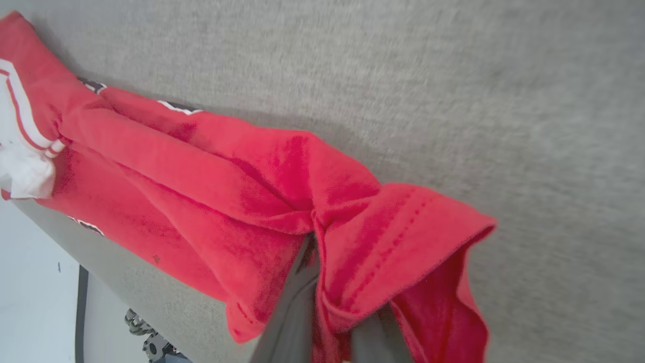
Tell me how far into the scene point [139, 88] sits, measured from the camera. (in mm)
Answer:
172 mm
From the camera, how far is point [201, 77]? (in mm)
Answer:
147 mm
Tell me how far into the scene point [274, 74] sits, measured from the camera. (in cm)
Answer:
12.7 cm
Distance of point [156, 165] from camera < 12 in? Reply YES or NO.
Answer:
YES
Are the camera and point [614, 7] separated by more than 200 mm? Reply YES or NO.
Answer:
NO
